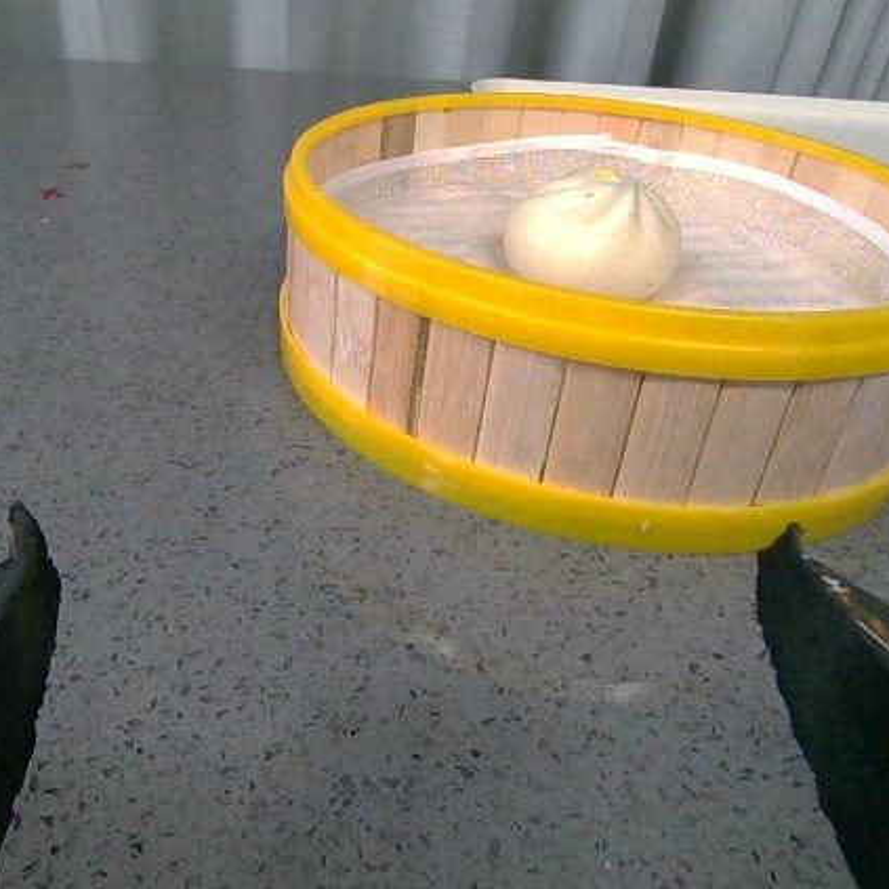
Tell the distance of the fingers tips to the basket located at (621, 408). 12 centimetres
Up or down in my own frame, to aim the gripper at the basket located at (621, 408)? down
